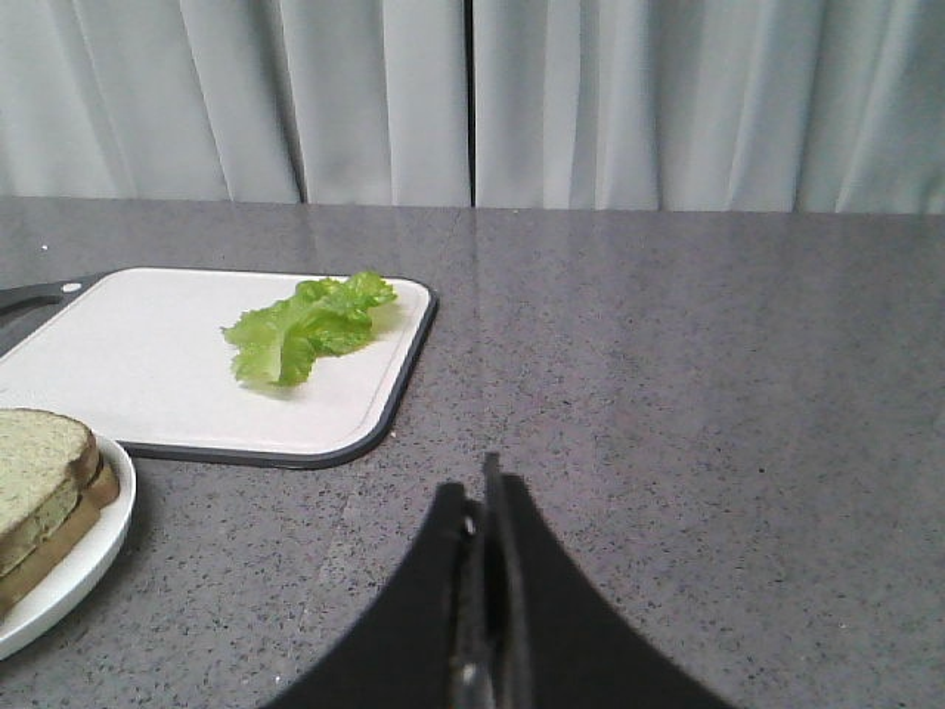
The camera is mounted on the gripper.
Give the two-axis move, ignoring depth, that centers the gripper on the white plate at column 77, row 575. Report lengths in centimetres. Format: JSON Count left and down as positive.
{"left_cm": 20.1, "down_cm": 17.1}
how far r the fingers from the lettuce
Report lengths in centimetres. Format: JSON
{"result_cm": 43.1}
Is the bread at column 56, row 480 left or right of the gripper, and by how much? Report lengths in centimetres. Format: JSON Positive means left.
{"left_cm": 21.7}
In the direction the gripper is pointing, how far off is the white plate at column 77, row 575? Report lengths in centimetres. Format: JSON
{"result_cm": 20.4}
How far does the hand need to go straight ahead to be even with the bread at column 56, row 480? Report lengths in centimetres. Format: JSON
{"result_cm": 23.0}
